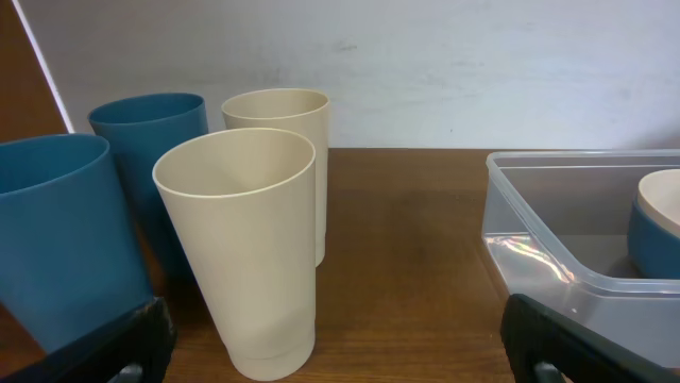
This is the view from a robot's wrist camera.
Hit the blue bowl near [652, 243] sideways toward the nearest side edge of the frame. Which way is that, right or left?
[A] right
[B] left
A
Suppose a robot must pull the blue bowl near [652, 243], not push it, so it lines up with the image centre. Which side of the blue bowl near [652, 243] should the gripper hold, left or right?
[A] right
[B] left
B
